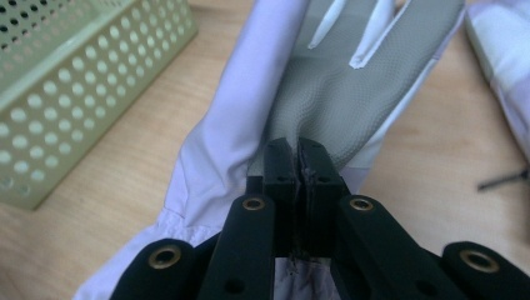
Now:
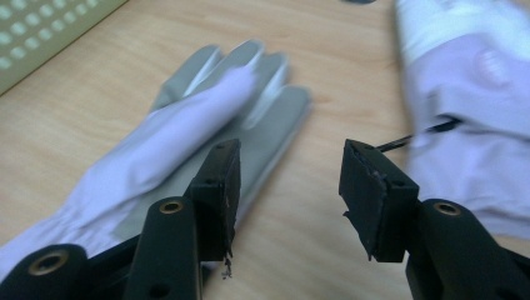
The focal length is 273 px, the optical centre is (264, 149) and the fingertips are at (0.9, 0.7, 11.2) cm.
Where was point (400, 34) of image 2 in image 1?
[485, 53]
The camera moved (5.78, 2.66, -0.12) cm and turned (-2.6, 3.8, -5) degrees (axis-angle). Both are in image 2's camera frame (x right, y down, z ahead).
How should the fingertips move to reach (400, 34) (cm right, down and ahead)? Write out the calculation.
Same point in image 1: (485, 53)
Lens distortion: small
Corrected for the turn = (485, 53) rotated by (2.6, -3.8, 5) degrees = (467, 62)
Shift in x = 467 − 400 = 67 px
Pixels from centre = 467 − 264 = 203 px
Depth = (focal length × move right − pixels from centre × move ahead) ÷ shift = (273 × 5.78 − 203 × (-0.12)) ÷ 67 = (1577.94 − (-24.36)) ÷ 67 = 1602.3 ÷ 67 = 23.9 cm
Right of the camera ≈ 12.0 cm
Down from the camera ≈ -10.2 cm
Offset = (right, down, depth) − fingertips = (12.0, -10.2, 23.9) − (0.9, 0.7, 11.2) = (11.1, -10.9, 12.7) cm
Between the fingers? no
